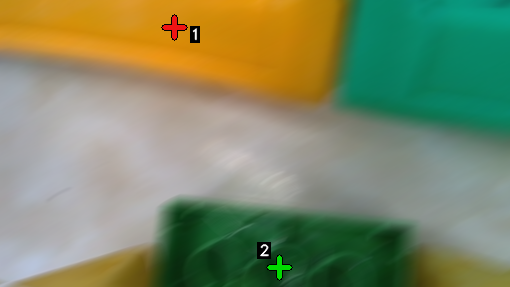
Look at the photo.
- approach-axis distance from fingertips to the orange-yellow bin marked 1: 2.0 cm.
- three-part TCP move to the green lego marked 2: Left 0.1 cm, down 0.5 cm and forward 0.4 cm.
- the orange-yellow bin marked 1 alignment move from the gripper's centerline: Left 2.6 cm and up 6.0 cm.
